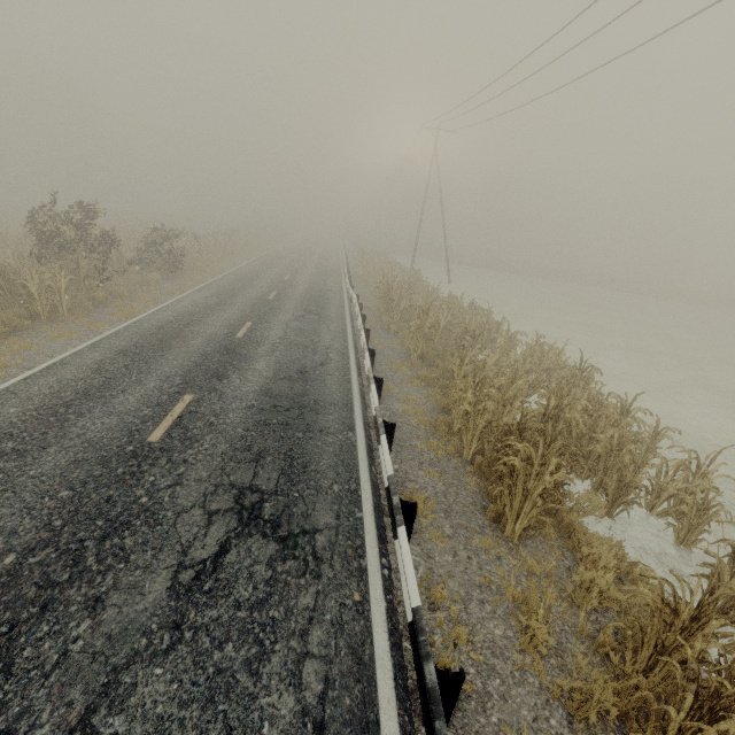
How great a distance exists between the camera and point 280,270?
25.4 metres

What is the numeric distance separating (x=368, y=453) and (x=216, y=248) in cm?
2872

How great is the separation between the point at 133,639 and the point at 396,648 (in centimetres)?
258

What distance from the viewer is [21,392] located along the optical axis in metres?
7.27

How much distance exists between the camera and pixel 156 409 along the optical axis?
716 centimetres

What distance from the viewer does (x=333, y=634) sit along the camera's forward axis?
3.83 meters

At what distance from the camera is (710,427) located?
12156 mm

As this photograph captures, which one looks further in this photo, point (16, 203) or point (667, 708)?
point (16, 203)

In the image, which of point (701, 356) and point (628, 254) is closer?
point (701, 356)

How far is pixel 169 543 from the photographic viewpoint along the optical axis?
446cm

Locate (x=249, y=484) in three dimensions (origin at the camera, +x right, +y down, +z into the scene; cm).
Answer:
(-180, 179, 563)

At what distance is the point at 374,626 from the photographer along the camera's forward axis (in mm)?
3988

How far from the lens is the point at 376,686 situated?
11.4 ft

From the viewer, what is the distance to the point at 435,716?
8.69 ft

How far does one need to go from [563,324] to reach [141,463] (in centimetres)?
2695

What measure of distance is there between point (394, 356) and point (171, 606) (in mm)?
9846

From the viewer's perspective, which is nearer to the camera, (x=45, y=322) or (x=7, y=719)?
(x=7, y=719)

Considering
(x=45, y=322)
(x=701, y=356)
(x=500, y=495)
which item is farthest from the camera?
(x=701, y=356)

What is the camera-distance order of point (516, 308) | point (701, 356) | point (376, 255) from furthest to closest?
point (376, 255), point (516, 308), point (701, 356)

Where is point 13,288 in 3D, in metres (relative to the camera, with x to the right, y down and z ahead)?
(-11.14, -2.47, 11.55)
